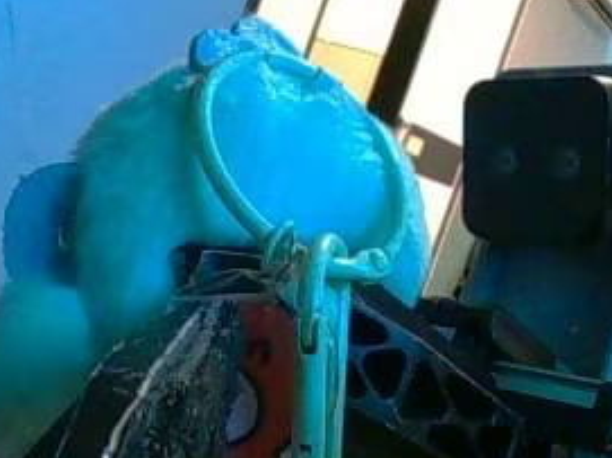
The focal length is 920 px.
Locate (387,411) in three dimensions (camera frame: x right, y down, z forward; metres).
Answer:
(0.013, 0.028, 0.143)

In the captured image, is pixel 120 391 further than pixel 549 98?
No

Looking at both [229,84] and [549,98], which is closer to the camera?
[229,84]

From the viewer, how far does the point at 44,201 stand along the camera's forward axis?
139 mm

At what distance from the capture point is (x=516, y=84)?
0.220 meters

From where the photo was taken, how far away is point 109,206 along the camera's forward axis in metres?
0.133

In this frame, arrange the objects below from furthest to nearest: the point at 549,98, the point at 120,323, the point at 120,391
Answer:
the point at 549,98 → the point at 120,323 → the point at 120,391

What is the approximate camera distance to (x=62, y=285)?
0.132 metres

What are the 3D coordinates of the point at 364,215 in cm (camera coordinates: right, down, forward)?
(1.0, -0.2, 14.8)

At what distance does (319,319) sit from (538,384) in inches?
2.49

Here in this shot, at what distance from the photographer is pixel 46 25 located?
1.123ft

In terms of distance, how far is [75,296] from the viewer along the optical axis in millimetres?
131

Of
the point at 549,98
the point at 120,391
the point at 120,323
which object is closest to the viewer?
the point at 120,391

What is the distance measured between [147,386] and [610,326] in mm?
141

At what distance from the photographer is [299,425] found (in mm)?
118

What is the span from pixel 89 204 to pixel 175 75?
25 mm

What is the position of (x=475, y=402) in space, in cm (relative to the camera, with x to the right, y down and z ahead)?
(2.9, 2.9, 15.6)

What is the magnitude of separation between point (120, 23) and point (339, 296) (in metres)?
0.276

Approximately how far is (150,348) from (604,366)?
134 mm

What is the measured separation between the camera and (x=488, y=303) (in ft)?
0.746

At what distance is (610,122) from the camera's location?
8.00 inches

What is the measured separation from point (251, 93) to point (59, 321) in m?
0.045
